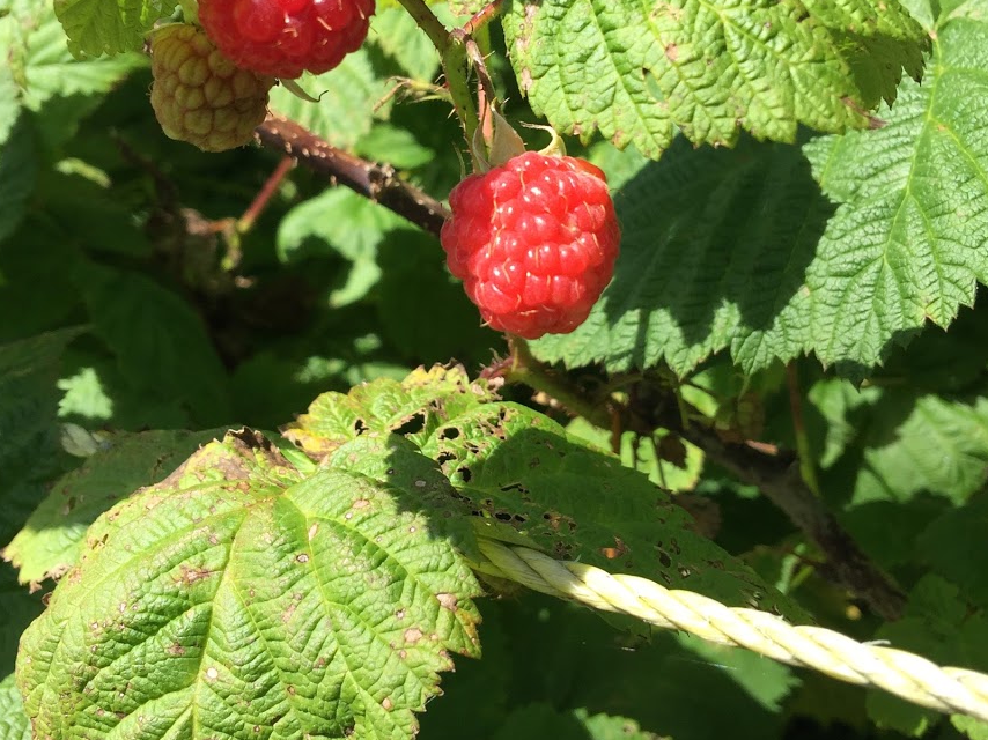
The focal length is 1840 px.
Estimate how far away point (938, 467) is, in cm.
28.7
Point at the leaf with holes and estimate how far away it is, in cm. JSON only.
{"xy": [251, 675], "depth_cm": 19.6}
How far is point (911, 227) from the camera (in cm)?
22.7
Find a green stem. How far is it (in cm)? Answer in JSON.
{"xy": [419, 7], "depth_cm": 19.5}
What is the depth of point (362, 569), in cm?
19.7
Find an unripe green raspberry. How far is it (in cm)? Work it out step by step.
Pixel: (203, 91)
Edges: (154, 36), (247, 140)
Span in the image = sqrt((247 - 154)^2 + (140 - 36)^2) = 140 px
Physical span ≈ 1.6 cm
Distance = focal length * physical span / span in the image = 1840 * 1.6 / 140 = 21.0 cm
